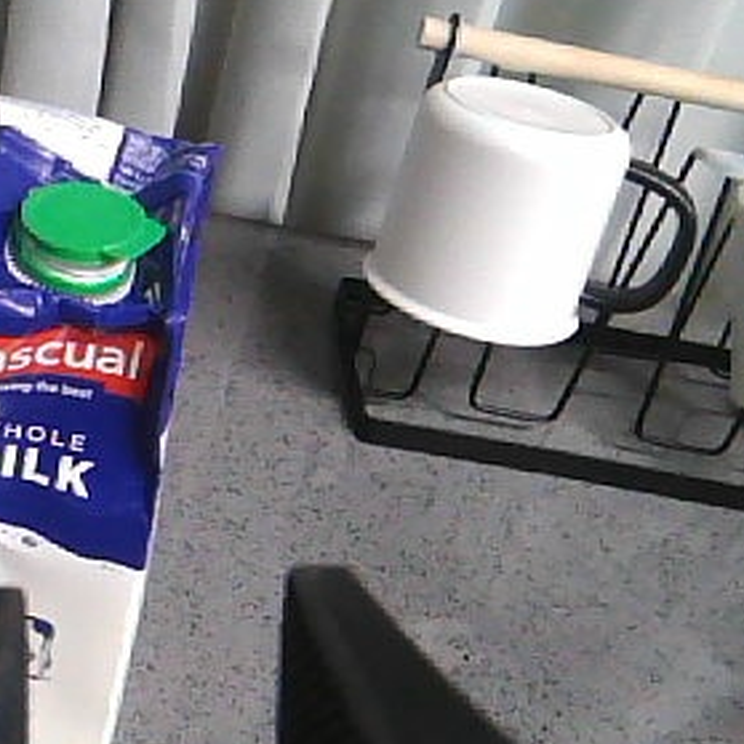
Seen from the camera, does reaching the green cap at pixel (x=78, y=241) from its left put the hand between the cup and the green cap at pixel (x=78, y=241)?
(A) yes
(B) no
=> B
Would 'it's to the right of the green cap at pixel (x=78, y=241)' be a correct hint for locating the cup in this photo?
(A) no
(B) yes
=> B
If a sensor reports each object's distance from the lens in meters, which reading would be lower, the cup or the green cap at pixel (x=78, y=241)?
(A) the cup
(B) the green cap
=> B
